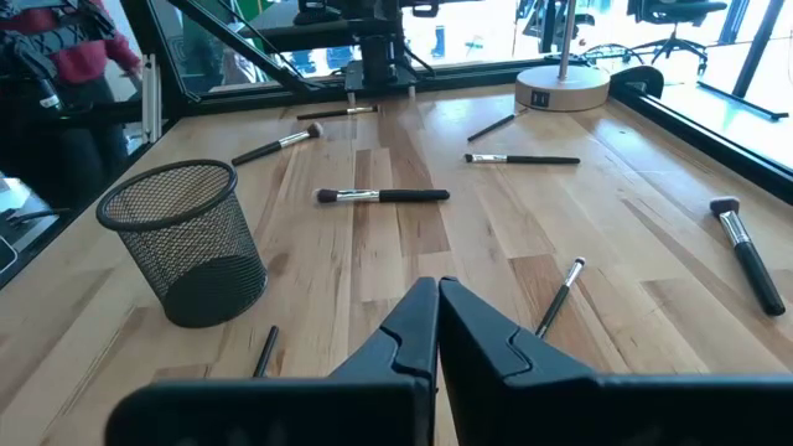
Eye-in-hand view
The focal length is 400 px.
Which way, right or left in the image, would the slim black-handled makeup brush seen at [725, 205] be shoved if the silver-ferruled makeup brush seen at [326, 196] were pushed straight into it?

Right

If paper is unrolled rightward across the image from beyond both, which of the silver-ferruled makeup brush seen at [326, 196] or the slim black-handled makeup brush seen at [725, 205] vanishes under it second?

The slim black-handled makeup brush

